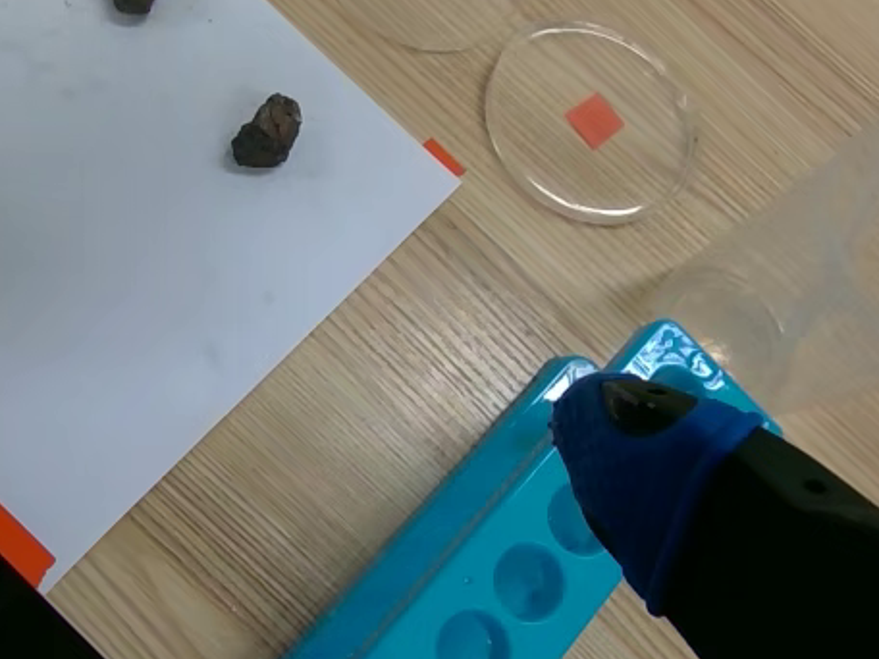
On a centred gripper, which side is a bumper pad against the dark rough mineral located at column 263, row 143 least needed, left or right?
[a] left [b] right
b
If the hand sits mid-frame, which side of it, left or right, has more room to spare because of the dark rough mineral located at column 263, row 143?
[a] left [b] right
b
